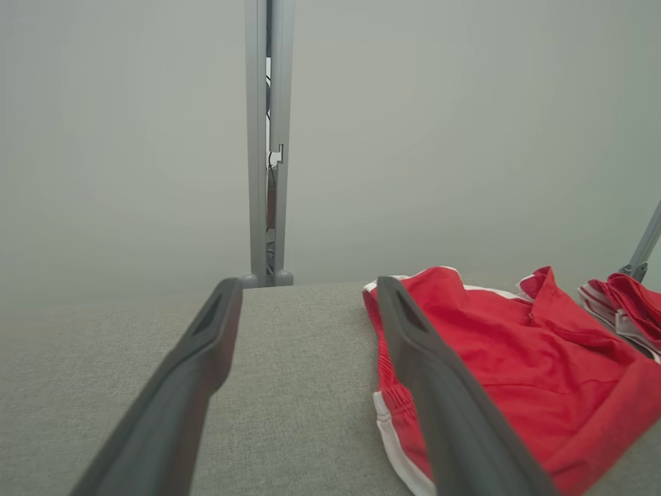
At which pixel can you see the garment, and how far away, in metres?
[515,357], 0.287 metres

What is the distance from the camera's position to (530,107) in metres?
0.689

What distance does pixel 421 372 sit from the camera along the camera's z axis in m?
0.075

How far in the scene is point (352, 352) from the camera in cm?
30.1

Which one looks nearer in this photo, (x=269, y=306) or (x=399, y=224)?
(x=269, y=306)

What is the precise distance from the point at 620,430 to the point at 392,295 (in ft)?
0.721

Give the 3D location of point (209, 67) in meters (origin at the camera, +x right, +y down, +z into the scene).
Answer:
(-0.186, -0.277, 0.516)

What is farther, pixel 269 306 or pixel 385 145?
pixel 385 145

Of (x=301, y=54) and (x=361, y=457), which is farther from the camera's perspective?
(x=301, y=54)

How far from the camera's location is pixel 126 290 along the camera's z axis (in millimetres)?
621

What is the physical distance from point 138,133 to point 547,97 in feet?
2.504

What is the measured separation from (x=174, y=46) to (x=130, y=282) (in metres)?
0.411

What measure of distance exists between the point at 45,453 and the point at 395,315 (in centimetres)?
24.2

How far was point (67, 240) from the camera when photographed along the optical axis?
557 mm

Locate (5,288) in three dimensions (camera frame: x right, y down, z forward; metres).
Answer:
(-0.582, 0.071, 0.558)

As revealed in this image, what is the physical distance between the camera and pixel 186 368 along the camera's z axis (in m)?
0.070

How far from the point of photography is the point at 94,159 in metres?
0.521

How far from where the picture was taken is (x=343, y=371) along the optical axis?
0.276 meters

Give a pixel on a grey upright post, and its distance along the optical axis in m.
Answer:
(257, 138), 0.581 m
